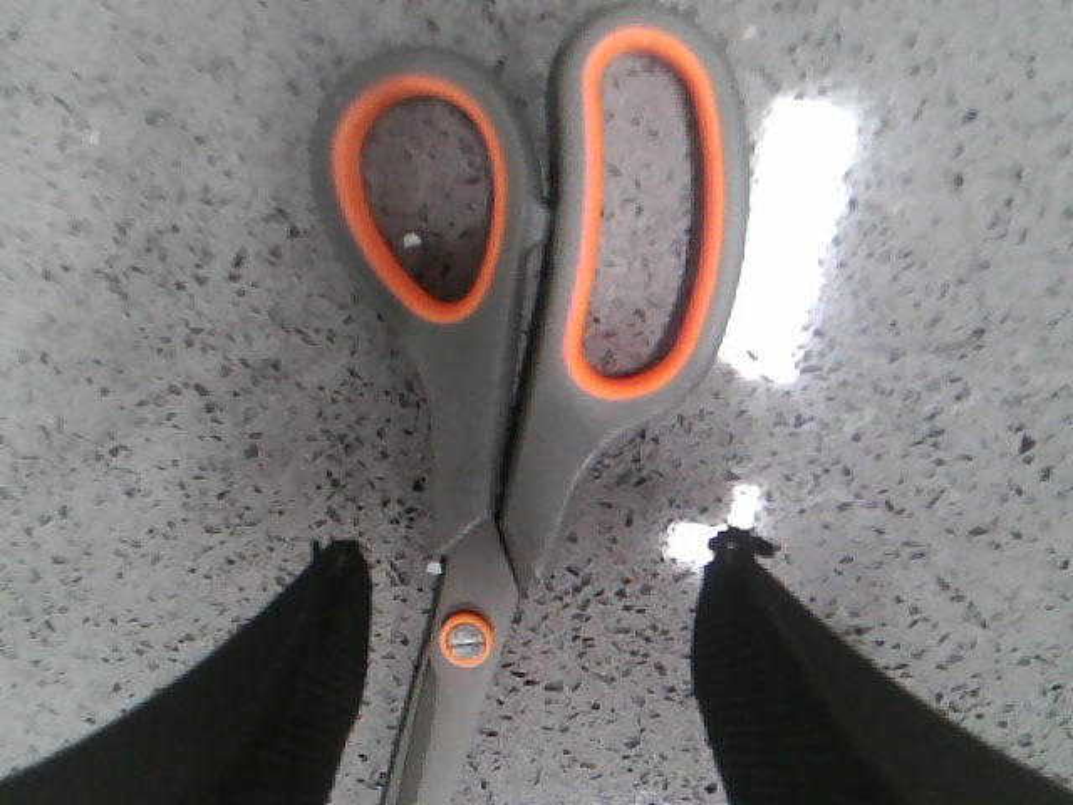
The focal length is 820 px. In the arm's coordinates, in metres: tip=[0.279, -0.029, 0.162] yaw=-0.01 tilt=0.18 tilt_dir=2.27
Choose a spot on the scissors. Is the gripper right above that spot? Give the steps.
Scissors: pixel (471, 389)
Going straight down, the gripper lands at: (555, 501)
Error right in the image: about -0.016 m
Error up in the image: about 0.020 m
Image right, in the arm's axes = (cos(yaw), sin(yaw)) = (cos(-0.01), sin(-0.01)) = (1.000, -0.010)
Image up, in the arm's axes = (-sin(yaw), cos(yaw)) = (0.010, 1.000)
Move = error right * image right + error up * image up = -0.016 * (1.000, -0.010) + 0.020 * (0.010, 1.000) = (-0.016, 0.020) m
Target = tip + move = (0.279, -0.029) + (-0.016, 0.020) = (0.263, -0.009) m
Length of the move = sqrt((-0.016)^2 + 0.020^2) = 0.026 m
Lined up (within 0.02 m)? 0.026 >= 0.02, so no
